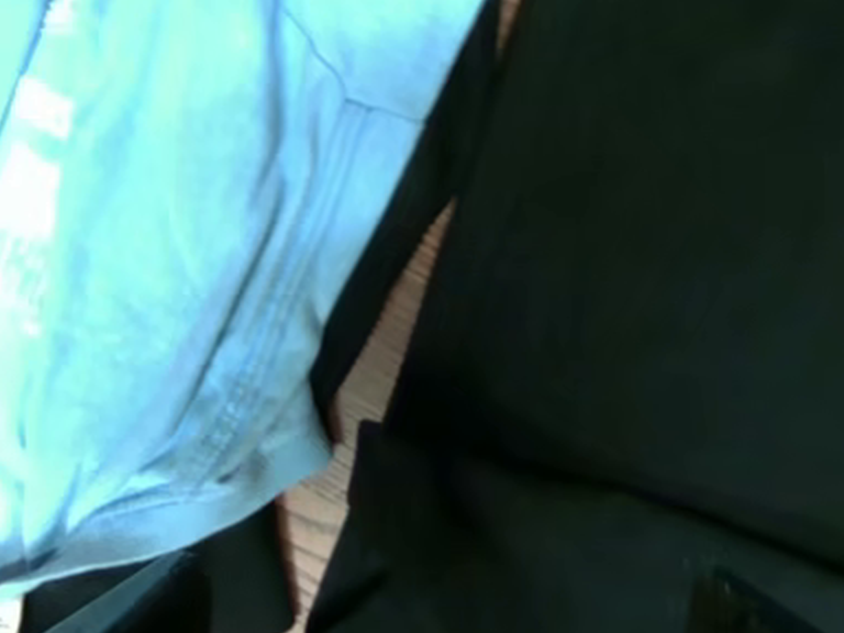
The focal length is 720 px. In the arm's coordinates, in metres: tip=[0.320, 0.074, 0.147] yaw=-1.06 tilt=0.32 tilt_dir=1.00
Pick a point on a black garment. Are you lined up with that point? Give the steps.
Black garment: at (781, 368)
Where the gripper would land: (521, 360)
Offset right in the picture ~ 0.085 m
Offset up in the picture ~ 0.002 m
Picture right, in the arm's axes = (cos(yaw), sin(yaw)) = (cos(-1.06), sin(-1.06)) = (0.489, -0.872)
Picture up, in the arm's axes = (-sin(yaw), cos(yaw)) = (0.872, 0.489)
Move = offset right * picture right + offset up * picture up = 0.085 * (0.489, -0.872) + 0.002 * (0.872, 0.489) = (0.043, -0.073) m
New position = tip + move = (0.320, 0.074) + (0.043, -0.073) = (0.363, 0.001) m
Length of the move = sqrt(0.043**2 + (-0.073)**2) = 0.085 m
Lined up (within 0.02 m)? 0.085 >= 0.02, so no
